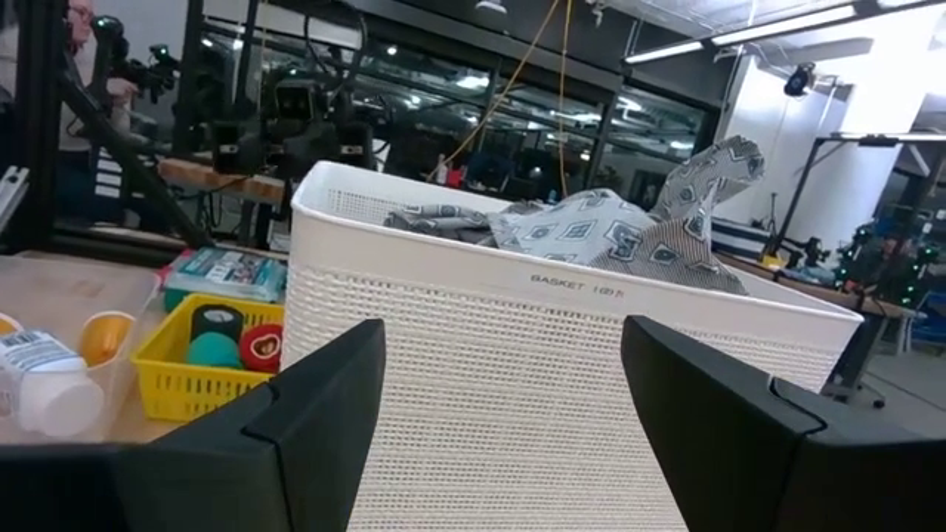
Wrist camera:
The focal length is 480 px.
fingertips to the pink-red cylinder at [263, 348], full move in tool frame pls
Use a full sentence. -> Using the gripper's own axes, the move from the fingertips to the pink-red cylinder at [263, 348] is 0.187 metres to the left, 0.155 metres down and 0.265 metres forward.
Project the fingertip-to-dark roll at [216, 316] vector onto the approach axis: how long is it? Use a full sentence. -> Counting only the direction the gripper points, the dark roll at [216, 316] is ahead of the jaw tips by 0.313 metres.
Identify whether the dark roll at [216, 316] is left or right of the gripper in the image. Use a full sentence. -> The dark roll at [216, 316] lies to the gripper's left.
